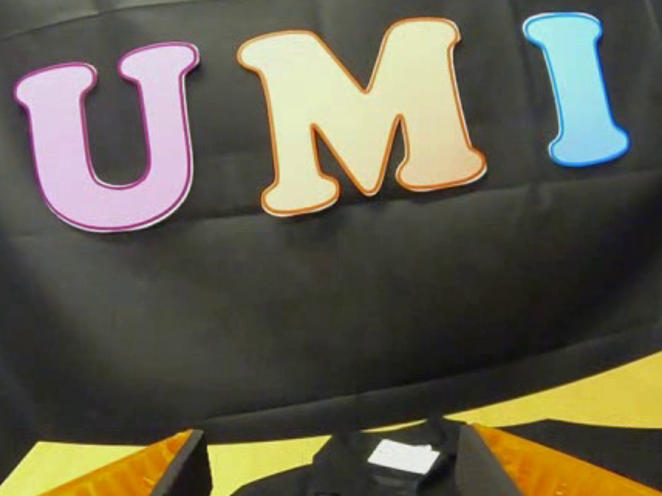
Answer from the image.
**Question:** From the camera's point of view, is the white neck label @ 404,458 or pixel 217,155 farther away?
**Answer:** pixel 217,155

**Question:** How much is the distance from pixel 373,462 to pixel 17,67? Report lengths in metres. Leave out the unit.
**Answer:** 0.851

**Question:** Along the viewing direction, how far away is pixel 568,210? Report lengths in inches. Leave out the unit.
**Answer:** 30.0

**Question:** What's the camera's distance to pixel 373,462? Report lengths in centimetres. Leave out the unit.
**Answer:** 49.8

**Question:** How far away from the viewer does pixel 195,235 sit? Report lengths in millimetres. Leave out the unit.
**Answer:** 700

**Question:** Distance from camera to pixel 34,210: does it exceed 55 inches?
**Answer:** No

